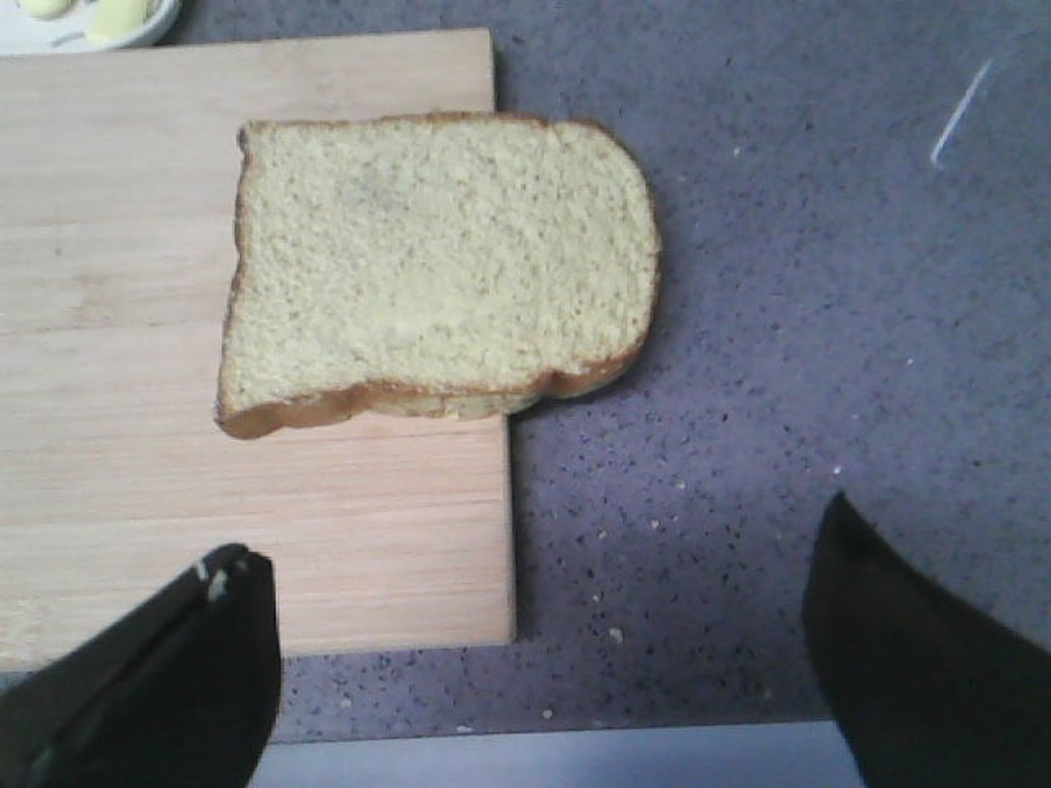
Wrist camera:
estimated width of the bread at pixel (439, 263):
14 cm.
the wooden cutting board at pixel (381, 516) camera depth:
25 cm.
